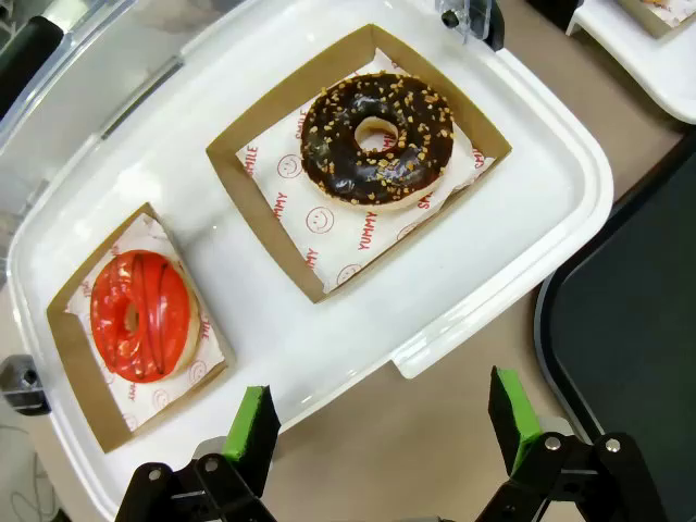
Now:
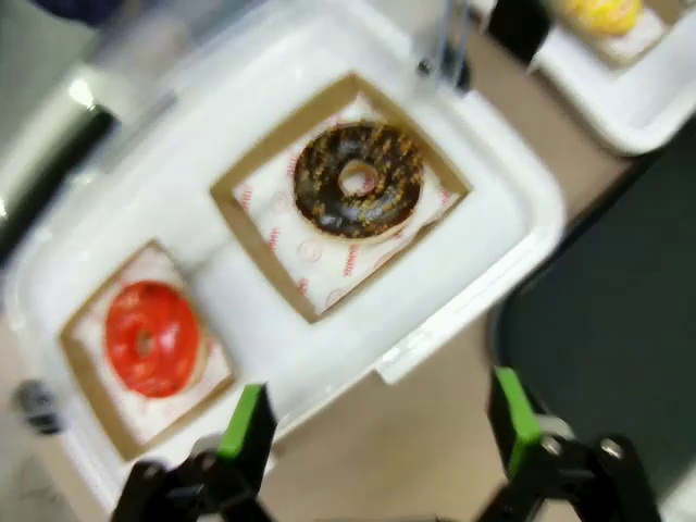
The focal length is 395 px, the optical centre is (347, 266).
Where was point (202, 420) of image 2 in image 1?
[196, 408]
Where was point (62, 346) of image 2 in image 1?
[49, 320]
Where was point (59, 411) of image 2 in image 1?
[48, 390]
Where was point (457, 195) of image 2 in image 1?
[492, 158]
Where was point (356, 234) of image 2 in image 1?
[371, 198]
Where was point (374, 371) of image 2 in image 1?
[391, 363]
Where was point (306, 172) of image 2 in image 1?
[314, 127]
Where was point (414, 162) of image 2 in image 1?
[442, 117]
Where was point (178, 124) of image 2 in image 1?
[184, 85]
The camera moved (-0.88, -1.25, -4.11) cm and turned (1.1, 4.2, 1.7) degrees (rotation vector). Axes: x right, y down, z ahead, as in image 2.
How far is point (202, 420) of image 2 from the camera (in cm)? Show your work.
Match in image 1: (196, 408)
Lens distortion: too large to triangulate
Estimated depth ~ 28.5 cm
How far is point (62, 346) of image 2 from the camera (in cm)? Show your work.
Match in image 1: (49, 320)
Lens distortion: too large to triangulate
Estimated depth ~ 28.1 cm
